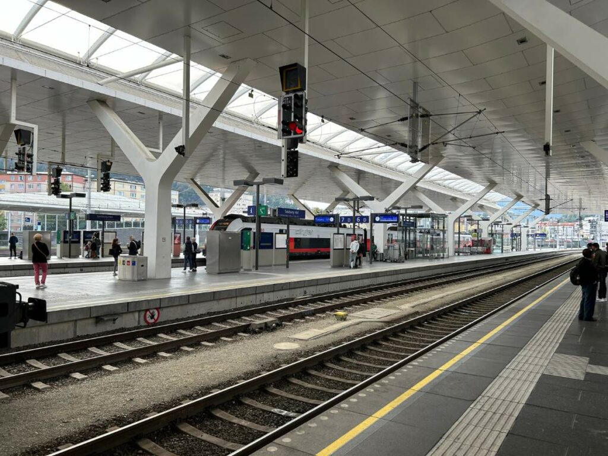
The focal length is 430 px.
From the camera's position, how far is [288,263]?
20.5 meters

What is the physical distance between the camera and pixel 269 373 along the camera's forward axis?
5.33m

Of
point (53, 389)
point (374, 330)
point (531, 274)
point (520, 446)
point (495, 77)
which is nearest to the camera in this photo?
point (520, 446)

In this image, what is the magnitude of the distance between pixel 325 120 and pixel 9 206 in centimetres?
2035

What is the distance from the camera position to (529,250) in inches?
2835

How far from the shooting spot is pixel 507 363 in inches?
218

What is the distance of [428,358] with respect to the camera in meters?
5.79

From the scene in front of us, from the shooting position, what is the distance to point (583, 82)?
12.8 meters

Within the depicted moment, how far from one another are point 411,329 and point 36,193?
35.0 meters

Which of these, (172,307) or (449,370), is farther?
(172,307)

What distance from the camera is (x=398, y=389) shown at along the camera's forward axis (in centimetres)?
458

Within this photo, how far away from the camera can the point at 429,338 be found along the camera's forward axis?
26.6 feet

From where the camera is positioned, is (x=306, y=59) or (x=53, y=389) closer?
(x=53, y=389)

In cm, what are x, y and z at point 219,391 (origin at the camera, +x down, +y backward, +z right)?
(175, -464, -90)

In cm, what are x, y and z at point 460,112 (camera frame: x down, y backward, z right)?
(-430, -1619, 583)

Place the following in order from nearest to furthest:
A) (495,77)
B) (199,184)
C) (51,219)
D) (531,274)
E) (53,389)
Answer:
(53,389) < (495,77) < (531,274) < (199,184) < (51,219)

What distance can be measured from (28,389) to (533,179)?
34.2m

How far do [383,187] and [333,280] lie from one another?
2413 centimetres

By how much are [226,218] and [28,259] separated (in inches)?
401

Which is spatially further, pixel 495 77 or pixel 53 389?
pixel 495 77

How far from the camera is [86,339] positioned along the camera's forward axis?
7.56m

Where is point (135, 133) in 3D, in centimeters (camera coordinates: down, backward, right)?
(-435, -2008, -778)

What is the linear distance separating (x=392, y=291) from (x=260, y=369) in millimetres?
9425
